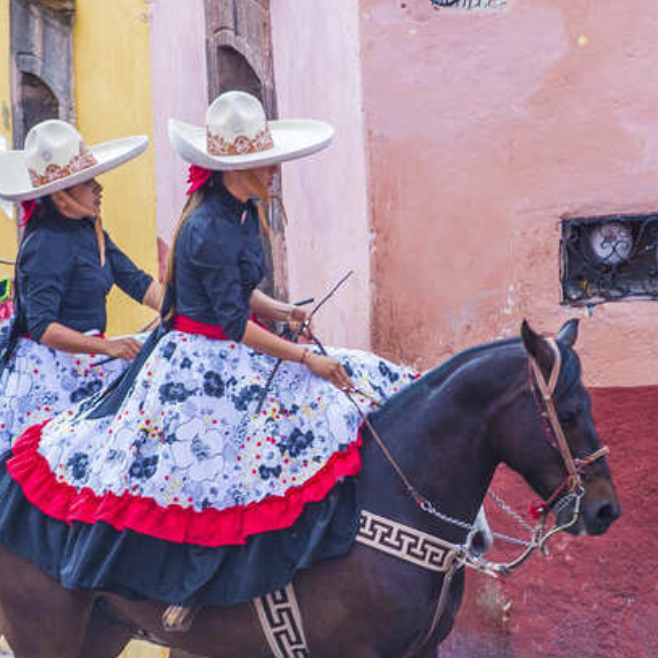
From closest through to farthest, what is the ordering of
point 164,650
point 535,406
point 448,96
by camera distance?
point 535,406, point 448,96, point 164,650

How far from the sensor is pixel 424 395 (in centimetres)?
1644

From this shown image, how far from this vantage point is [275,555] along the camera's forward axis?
16523 millimetres

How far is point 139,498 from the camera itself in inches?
659

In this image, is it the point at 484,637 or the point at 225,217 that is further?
the point at 484,637

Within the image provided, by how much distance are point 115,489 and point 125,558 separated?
21 cm

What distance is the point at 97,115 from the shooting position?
26.6 m

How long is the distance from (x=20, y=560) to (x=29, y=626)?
0.24 meters

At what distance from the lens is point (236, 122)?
16854 millimetres

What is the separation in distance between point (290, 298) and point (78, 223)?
146 inches

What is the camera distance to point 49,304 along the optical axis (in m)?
18.4

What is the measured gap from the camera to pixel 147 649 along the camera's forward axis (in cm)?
2539

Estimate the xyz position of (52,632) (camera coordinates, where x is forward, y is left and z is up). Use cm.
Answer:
(1751, 84, -92)

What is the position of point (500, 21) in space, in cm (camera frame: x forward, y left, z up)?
(2024, -60, 108)

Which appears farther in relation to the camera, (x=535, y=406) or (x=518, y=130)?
(x=518, y=130)

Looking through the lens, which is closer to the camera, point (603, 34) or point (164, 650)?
point (603, 34)

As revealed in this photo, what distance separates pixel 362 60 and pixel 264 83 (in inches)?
97.5

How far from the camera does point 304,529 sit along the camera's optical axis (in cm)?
1648

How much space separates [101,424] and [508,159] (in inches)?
141

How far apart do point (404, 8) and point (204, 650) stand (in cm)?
370

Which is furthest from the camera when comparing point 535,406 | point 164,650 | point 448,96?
point 164,650

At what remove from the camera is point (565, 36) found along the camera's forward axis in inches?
800

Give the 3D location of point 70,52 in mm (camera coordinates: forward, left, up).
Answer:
(27118, 1217, 1300)
